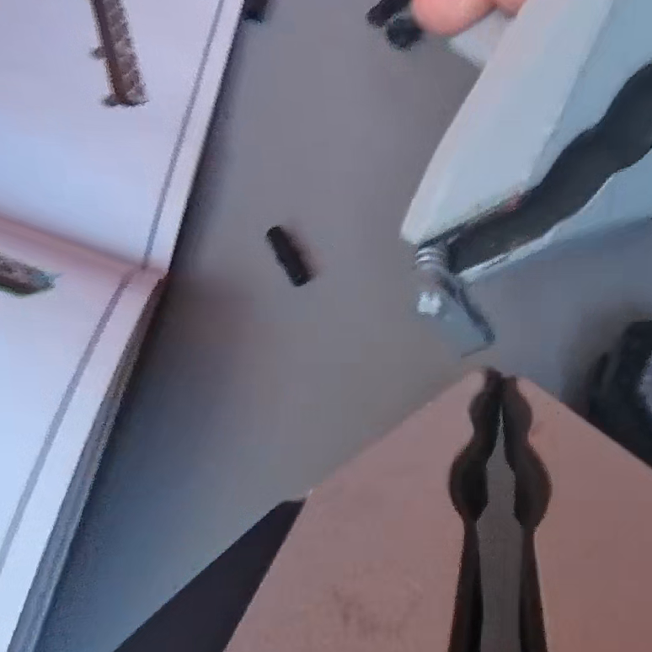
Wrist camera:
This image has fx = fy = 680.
The surface at [637, 252] lies at roughly 9.5 in from the camera.
The surface at [488, 222] sits 5.7 in from the camera.
The distance from the camera to the surface at [264, 592] is 3.2 in.
The z-distance from the camera to the surface at [7, 361] is 5.5 in.
The 3D distance between the surface at [7, 361] and the surface at [637, 252] comes to 8.0 in.
Going straight from the surface at [264, 592] to the surface at [488, 222] covers 3.6 in.
